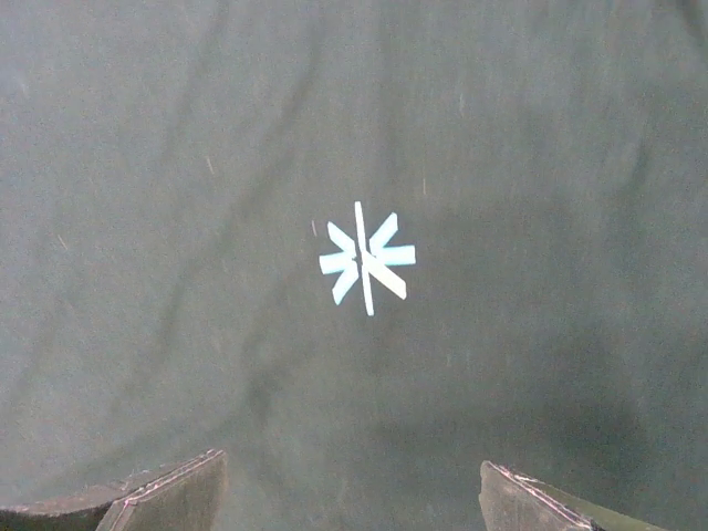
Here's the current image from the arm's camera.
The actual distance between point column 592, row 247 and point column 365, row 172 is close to 0.114 m.
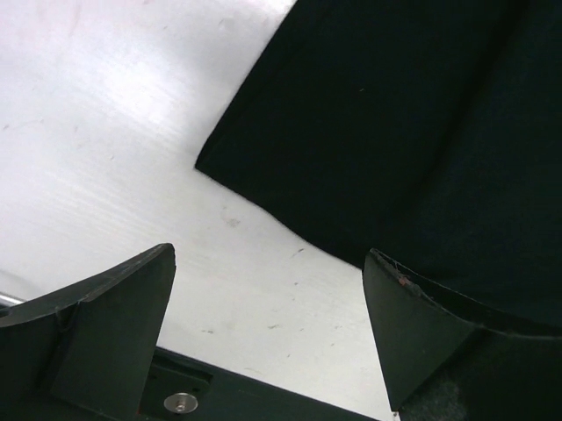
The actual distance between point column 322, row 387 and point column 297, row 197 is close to 0.205 m.
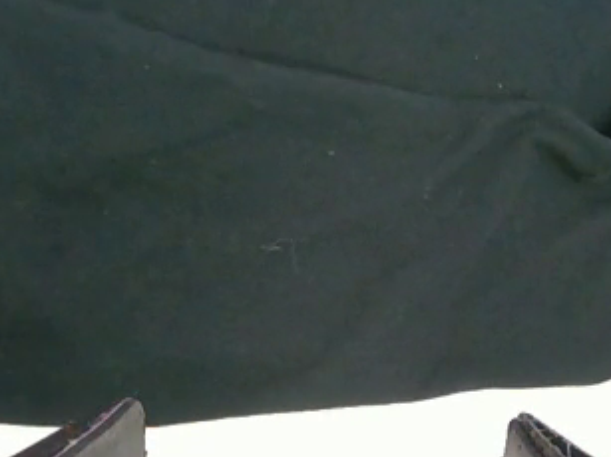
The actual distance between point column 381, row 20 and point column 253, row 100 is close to 0.058 m.
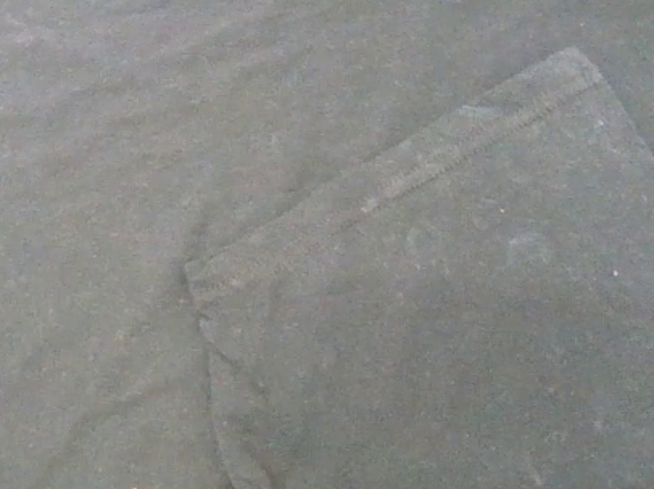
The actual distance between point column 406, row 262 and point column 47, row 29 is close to 0.186 m.
